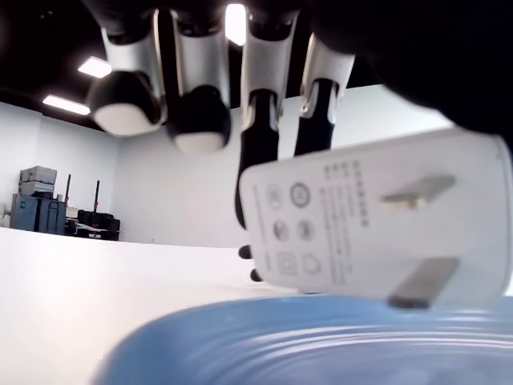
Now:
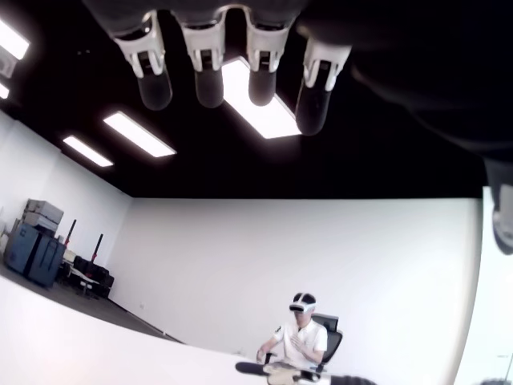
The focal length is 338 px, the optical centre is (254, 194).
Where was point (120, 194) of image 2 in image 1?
[108, 137]
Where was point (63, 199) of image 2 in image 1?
[54, 158]
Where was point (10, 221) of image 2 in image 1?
[8, 199]
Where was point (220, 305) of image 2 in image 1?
[228, 221]
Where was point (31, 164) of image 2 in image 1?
[16, 136]
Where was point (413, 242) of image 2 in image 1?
[406, 127]
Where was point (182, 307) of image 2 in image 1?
[191, 231]
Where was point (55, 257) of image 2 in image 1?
[59, 218]
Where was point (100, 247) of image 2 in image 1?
[99, 194]
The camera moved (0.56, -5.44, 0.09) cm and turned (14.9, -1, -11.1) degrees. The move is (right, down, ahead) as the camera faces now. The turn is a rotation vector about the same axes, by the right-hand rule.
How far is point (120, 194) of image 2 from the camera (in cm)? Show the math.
Match in image 1: (108, 137)
Lens distortion: too large to triangulate
Depth by eye ≈ 673.9 cm
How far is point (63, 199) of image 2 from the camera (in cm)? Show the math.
Match in image 1: (54, 158)
Lens distortion: too large to triangulate
Depth by eye ≈ 570.7 cm
